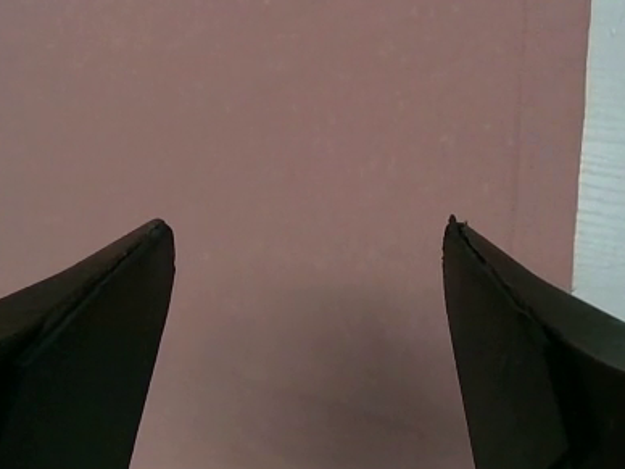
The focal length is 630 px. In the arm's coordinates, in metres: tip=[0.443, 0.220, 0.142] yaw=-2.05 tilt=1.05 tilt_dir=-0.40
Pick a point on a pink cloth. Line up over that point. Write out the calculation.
Pink cloth: pixel (266, 12)
Spot straight below the gripper: (359, 251)
Error right in the image ≈ -0.041 m
Error up in the image ≈ 0.108 m
Image right, in the arm's axes = (cos(yaw), sin(yaw)) = (cos(-2.05), sin(-2.05)) = (-0.461, -0.887)
Image up, in the arm's axes = (-sin(yaw), cos(yaw)) = (0.887, -0.461)
Move = error right × image right + error up × image up = -0.041 × (-0.461, -0.887) + 0.108 × (0.887, -0.461) = (0.115, -0.013) m
Goal = tip + move = (0.443, 0.220) + (0.115, -0.013) = (0.558, 0.207) m
Distance to move = √(0.115² + (-0.013)²) = 0.116 m
Lined up before the move (within 0.02 m)? 0.116 ≥ 0.02, so no
